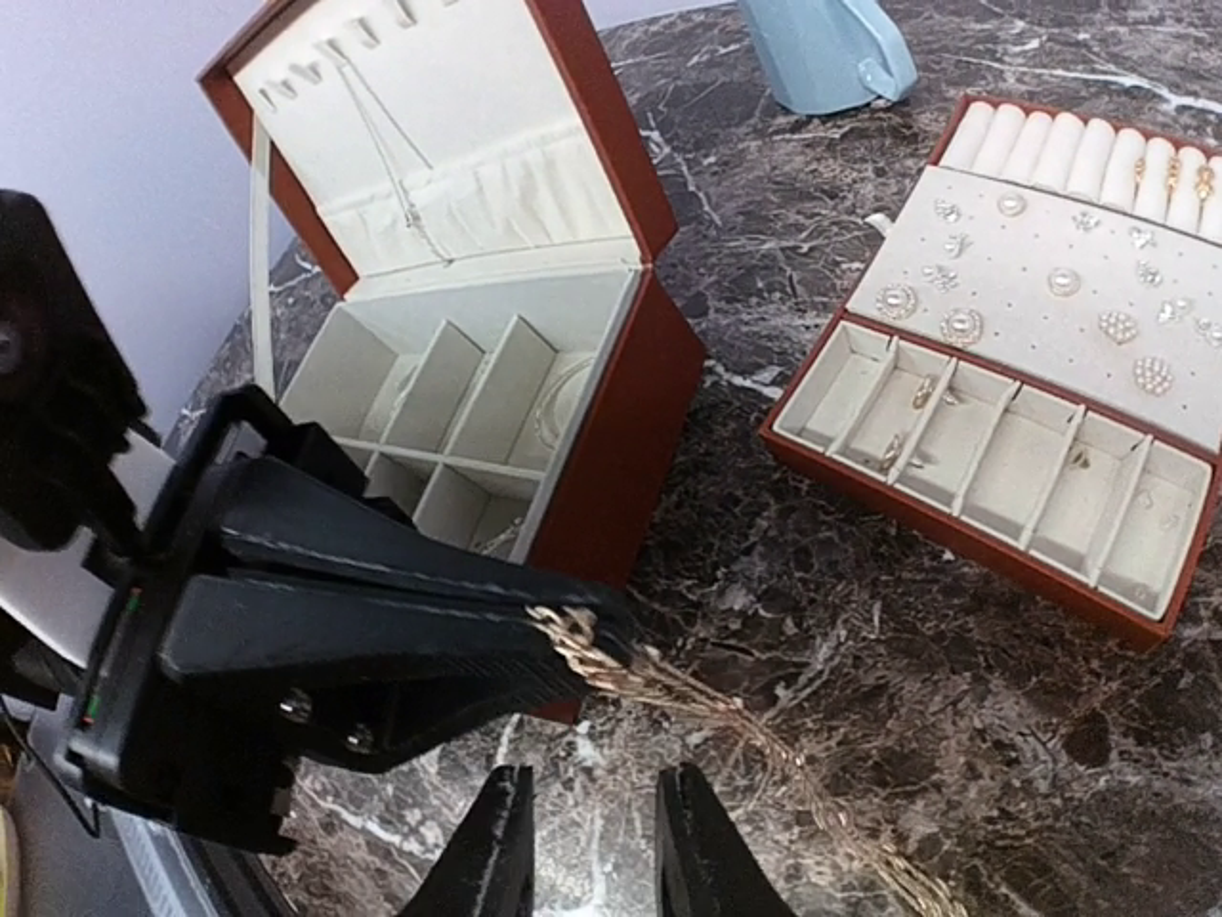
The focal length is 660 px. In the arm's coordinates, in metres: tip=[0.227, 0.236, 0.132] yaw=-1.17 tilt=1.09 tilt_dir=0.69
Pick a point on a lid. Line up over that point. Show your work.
Lid: pixel (451, 134)
Going straight down, the gripper lands at: (783, 803)
Offset right in the picture ≈ -0.075 m
Offset up in the picture ≈ 0.260 m
Picture right, in the arm's axes = (cos(yaw), sin(yaw)) = (cos(-1.17), sin(-1.17)) = (0.390, -0.921)
Picture up, in the arm's axes = (-sin(yaw), cos(yaw)) = (0.921, 0.390)
Move = offset right × picture right + offset up × picture up = -0.075 × (0.390, -0.921) + 0.260 × (0.921, 0.390) = (0.210, 0.170) m
Goal = tip + move = (0.227, 0.236) + (0.210, 0.170) = (0.437, 0.406) m
Length of the move = √(0.210² + 0.170²) = 0.270 m
Lined up already (within 0.02 m)? 0.270 ≥ 0.02, so no
